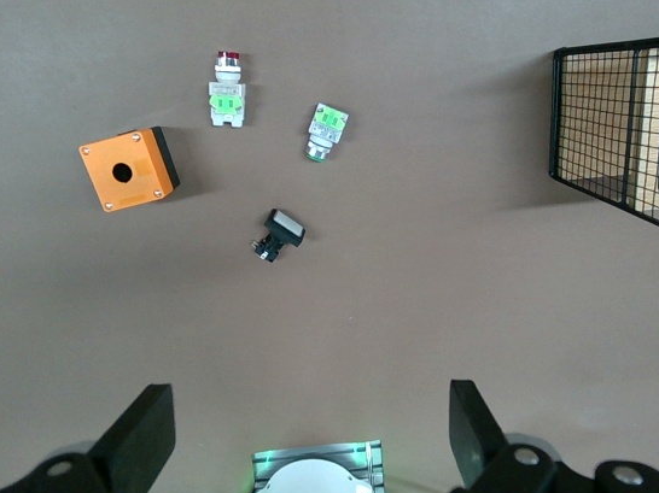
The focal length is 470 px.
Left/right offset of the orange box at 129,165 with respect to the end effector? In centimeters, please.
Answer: About 22.4 cm left, I think.
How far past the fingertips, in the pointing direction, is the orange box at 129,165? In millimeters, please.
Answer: About 353 mm, forward only.
